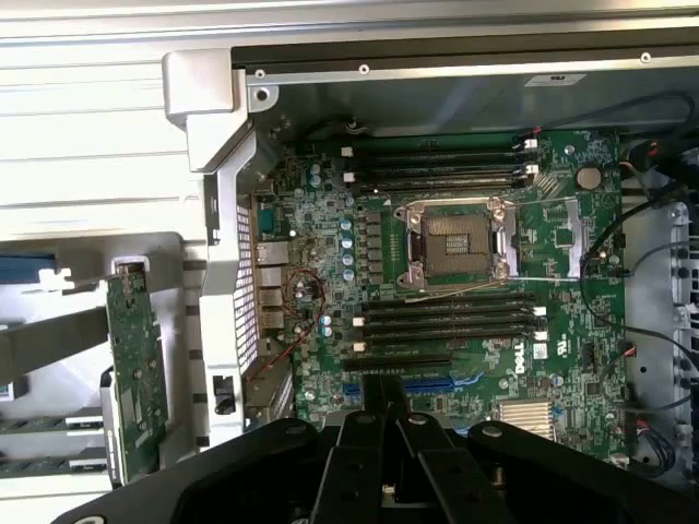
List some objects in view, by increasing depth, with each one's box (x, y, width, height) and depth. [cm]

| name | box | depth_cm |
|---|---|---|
| black cable | [294, 115, 73, 27] | 31.5 |
| black cable | [535, 91, 161, 45] | 32.3 |
| green circuit board | [107, 272, 61, 209] | 32.5 |
| black memory slot | [354, 147, 176, 19] | 35.4 |
| CPU socket | [393, 198, 125, 92] | 35.8 |
| black memory slot | [363, 323, 172, 24] | 35.9 |
| green circuit board | [254, 131, 373, 329] | 35.9 |
| black memory slot | [342, 354, 109, 17] | 35.9 |
| green motherboard | [253, 131, 374, 329] | 35.9 |
| black memory slot | [364, 301, 168, 21] | 36.0 |
| black memory slot | [360, 314, 176, 26] | 36.0 |
| black memory slot | [363, 291, 173, 20] | 36.0 |
| black cable | [633, 422, 43, 56] | 36.3 |

